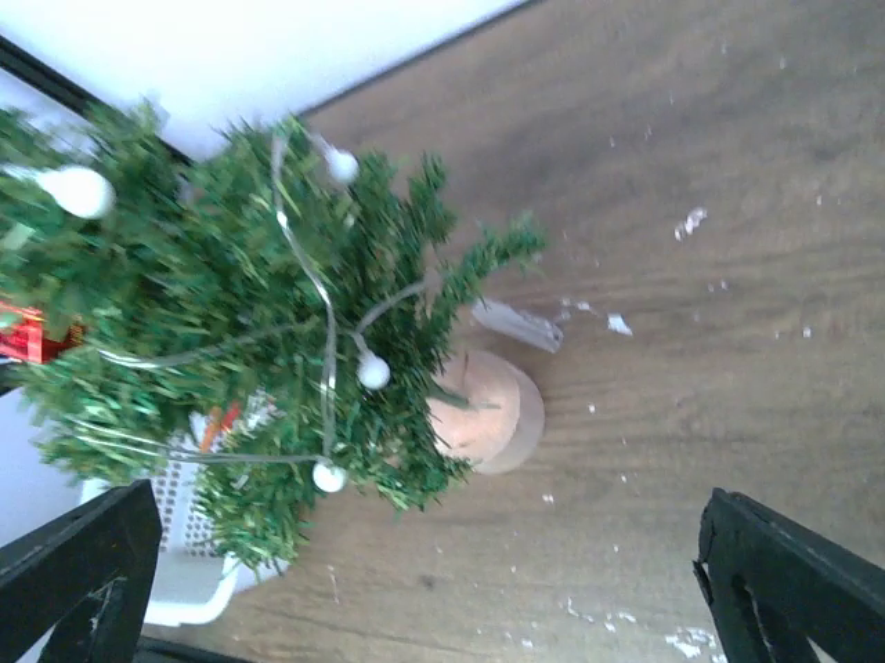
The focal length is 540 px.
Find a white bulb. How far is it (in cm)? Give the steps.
Position in the image: (374, 373)
Edges: (359, 364), (388, 381)
Size in pixels = sqrt((388 - 359)^2 + (381 - 364)^2) = 34 px
True size: about 1.6 cm
Depth = focal length * true size / size in pixels = 540 * 1.6 / 34 = 25.4 cm
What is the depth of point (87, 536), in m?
0.072
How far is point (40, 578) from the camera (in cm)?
6.4
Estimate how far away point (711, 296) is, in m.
0.405
